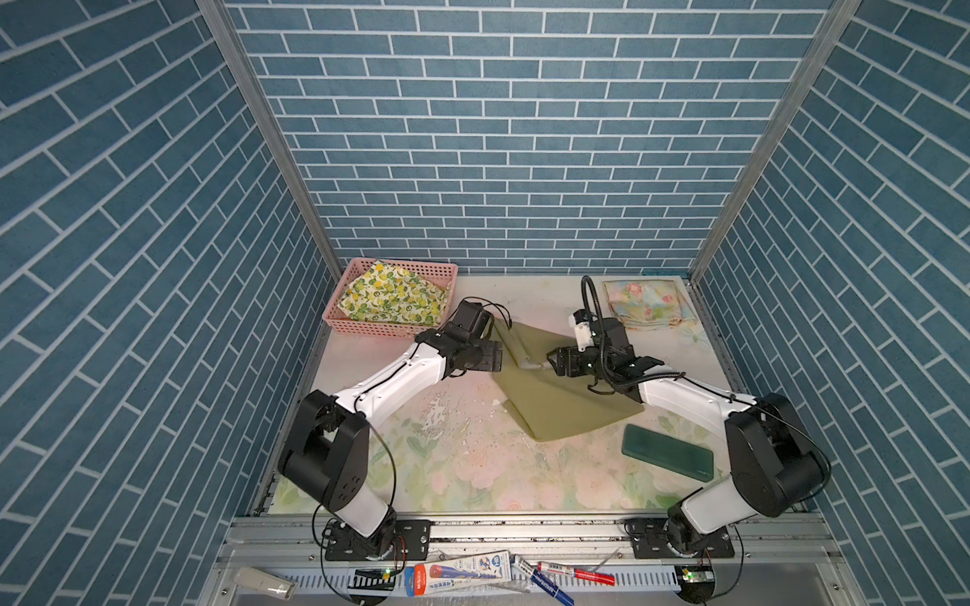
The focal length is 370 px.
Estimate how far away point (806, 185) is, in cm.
82.5
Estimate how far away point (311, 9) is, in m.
0.729
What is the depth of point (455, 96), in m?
0.847
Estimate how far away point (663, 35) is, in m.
0.760
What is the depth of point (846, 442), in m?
0.723
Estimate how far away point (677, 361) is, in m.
1.038
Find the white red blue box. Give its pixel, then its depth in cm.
(449, 573), 70.5 cm
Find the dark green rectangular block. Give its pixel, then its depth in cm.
(654, 448), 87.4 cm
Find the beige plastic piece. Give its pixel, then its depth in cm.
(256, 578), 68.0 cm
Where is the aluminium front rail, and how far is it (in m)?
(589, 562), 0.737 m
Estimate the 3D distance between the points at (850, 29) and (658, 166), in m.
0.409
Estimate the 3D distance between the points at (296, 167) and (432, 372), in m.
0.743
